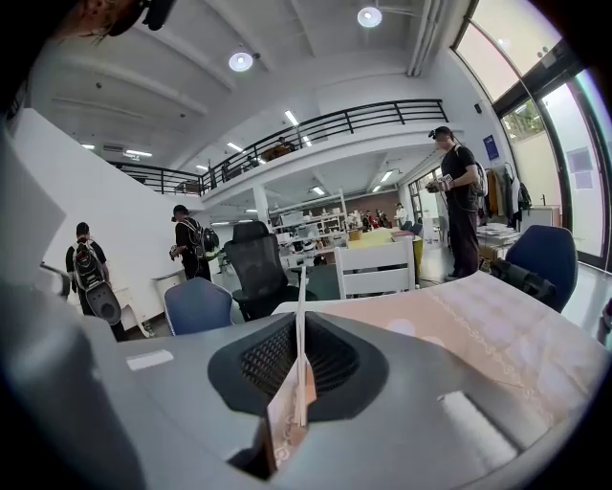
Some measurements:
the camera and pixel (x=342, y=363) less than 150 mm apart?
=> Yes.
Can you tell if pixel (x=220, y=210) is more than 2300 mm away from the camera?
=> Yes.
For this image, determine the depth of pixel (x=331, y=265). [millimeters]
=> 3873 mm.
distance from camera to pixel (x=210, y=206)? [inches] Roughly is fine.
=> 172 in.
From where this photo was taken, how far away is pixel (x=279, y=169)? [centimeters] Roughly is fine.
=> 339 cm.
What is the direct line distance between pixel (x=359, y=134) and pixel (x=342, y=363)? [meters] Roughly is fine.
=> 3.70 m.
